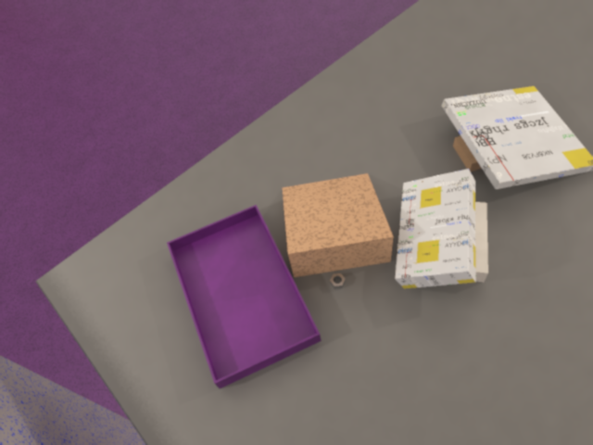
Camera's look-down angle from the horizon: 57°
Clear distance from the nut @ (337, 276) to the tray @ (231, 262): 40 mm
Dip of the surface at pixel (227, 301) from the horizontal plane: 0°
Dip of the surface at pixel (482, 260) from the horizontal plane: 0°
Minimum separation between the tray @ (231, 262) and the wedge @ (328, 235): 4 mm
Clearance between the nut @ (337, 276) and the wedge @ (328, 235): 8 mm
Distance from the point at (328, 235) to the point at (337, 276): 55 mm
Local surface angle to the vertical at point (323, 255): 0°
